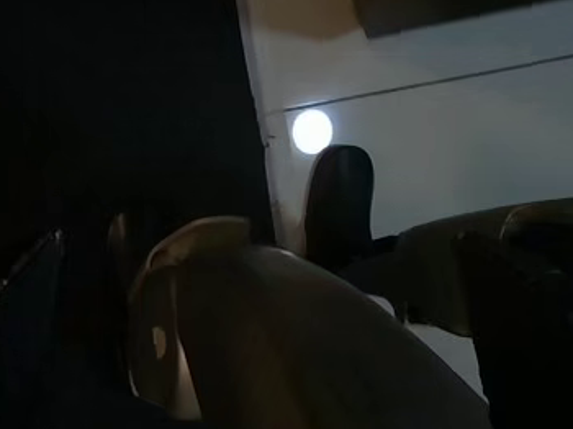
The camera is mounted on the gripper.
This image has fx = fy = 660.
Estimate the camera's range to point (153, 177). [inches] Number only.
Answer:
23.2
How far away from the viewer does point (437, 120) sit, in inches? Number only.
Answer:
27.6
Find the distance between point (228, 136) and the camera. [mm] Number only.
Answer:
612
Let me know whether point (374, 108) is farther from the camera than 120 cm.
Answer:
No.
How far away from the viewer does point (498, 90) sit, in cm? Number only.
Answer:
72.7
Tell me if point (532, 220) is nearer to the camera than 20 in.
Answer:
Yes.
